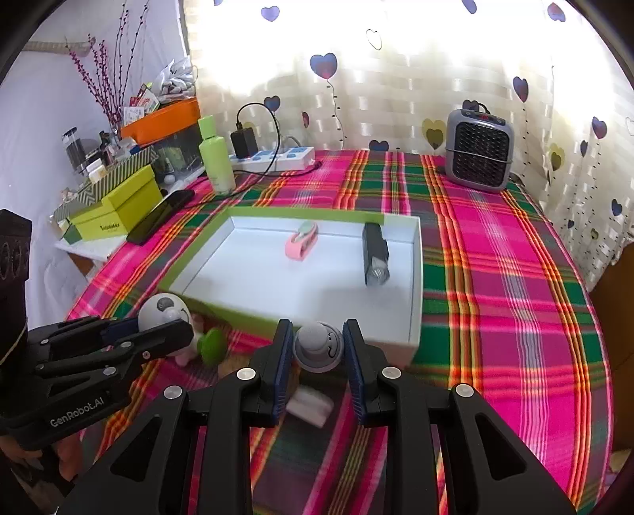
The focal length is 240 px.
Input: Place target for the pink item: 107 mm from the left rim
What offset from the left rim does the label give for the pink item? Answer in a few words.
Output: 107 mm
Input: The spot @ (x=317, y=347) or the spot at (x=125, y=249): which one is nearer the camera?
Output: the spot @ (x=317, y=347)
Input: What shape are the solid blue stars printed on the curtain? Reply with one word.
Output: Hearts
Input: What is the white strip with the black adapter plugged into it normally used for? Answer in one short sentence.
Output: It supplies electricity to several plugged-in devices.
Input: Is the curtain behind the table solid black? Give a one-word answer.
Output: No
